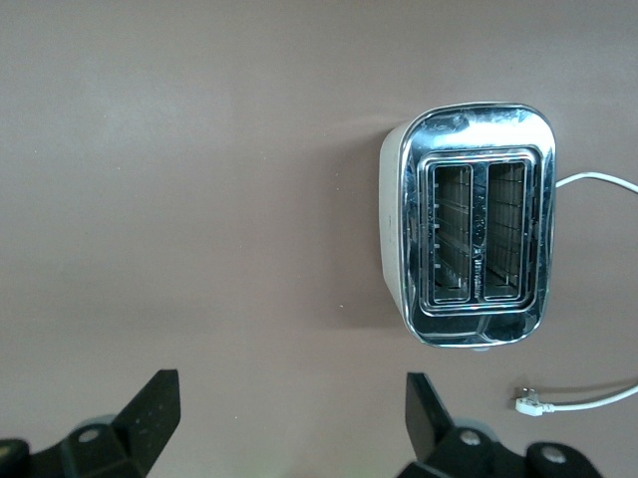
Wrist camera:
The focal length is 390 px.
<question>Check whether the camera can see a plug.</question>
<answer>yep</answer>
